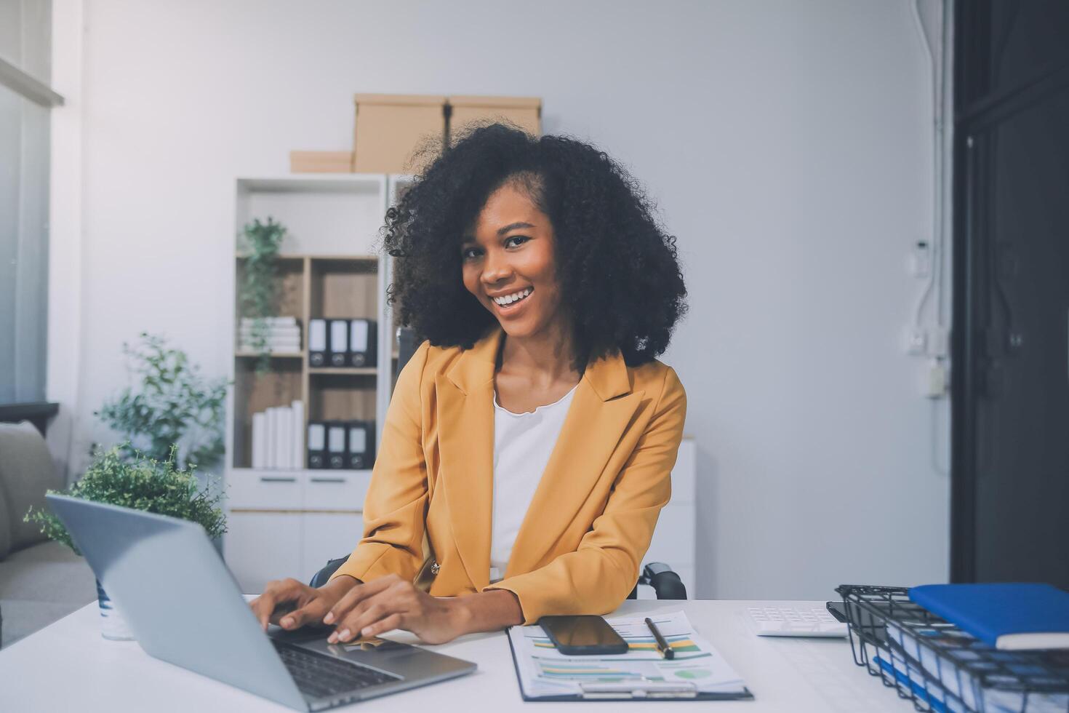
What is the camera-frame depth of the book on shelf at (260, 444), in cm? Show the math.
Edge pixels: (259, 412), (258, 468)
Real span parallel to the image plane ≈ 23.1 cm
Span in pixels = √((259 - 258)² + (468 - 412)²) = 56 px
Focal length ≈ 830 px
Depth = focal length × real span / span in pixels = 830 × 23.1 / 56 = 342.4 cm
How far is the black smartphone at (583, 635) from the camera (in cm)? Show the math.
Edge pixels: (538, 622), (628, 648)
Real span parallel to the image plane ≈ 11.2 cm
Span in pixels = √((628 - 538)² + (648 - 622)²) = 94 px
Depth = focal length × real span / span in pixels = 830 × 11.2 / 94 = 98.9 cm
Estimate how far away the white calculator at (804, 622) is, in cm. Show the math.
Edge pixels: (751, 623), (845, 623)
Real span parallel to the image plane ≈ 12.3 cm
Span in pixels = 845 - 751 = 94 px
Depth = focal length × real span / span in pixels = 830 × 12.3 / 94 = 108.6 cm
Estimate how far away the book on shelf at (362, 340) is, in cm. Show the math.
Edge pixels: (362, 318), (361, 367)
Real span parallel to the image plane ≈ 20.1 cm
Span in pixels = √((362 - 361)² + (367 - 318)²) = 49 px
Depth = focal length × real span / span in pixels = 830 × 20.1 / 49 = 340.5 cm
